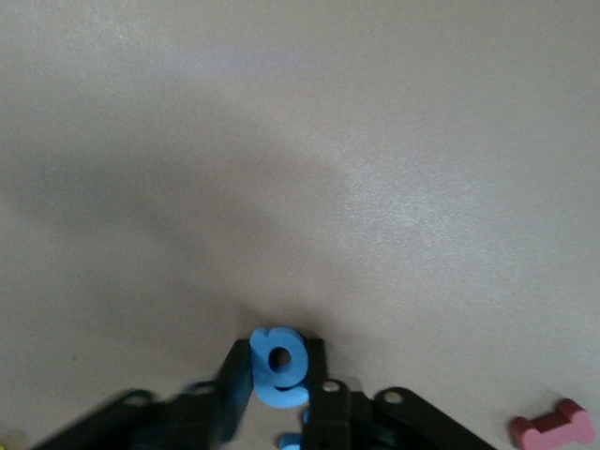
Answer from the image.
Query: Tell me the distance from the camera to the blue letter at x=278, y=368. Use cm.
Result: 15.1
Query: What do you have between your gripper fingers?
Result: A blue letter g
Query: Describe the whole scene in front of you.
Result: Your black gripper fingers are holding a blue letter g above a plain beige-grey surface, with another blue piece partly visible below it. A pinkish-red piece lies off to the right, and a bit of something yellow shows at the lower left edge. The rest of the surface is empty, with soft shadows across it.
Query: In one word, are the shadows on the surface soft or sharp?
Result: Soft
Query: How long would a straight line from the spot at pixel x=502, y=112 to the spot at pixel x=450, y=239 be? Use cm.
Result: 5.7
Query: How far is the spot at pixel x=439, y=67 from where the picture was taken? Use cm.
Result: 14.7
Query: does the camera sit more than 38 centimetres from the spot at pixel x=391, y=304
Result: no
